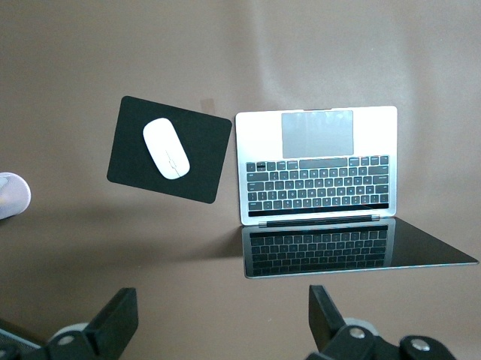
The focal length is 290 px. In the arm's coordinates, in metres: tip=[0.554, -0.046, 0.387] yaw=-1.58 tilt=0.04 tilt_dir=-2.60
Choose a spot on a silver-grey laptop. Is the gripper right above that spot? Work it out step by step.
Silver-grey laptop: pixel (315, 169)
Spot straight below the gripper: (233, 190)
Error right in the image: about 0.156 m
Error up in the image: about 0.038 m
Image right, in the arm's axes = (cos(yaw), sin(yaw)) = (cos(-1.58), sin(-1.58)) = (-0.009, -1.000)
Image up, in the arm's axes = (-sin(yaw), cos(yaw)) = (1.000, -0.009)
Move = error right * image right + error up * image up = 0.156 * (-0.009, -1.000) + 0.038 * (1.000, -0.009) = (0.037, -0.156) m
Goal = tip + move = (0.554, -0.046) + (0.037, -0.156) = (0.591, -0.202) m
Length of the move = sqrt(0.037^2 + (-0.156)^2) = 0.160 m
Lined up (within 0.02 m)? 0.160 >= 0.02, so no
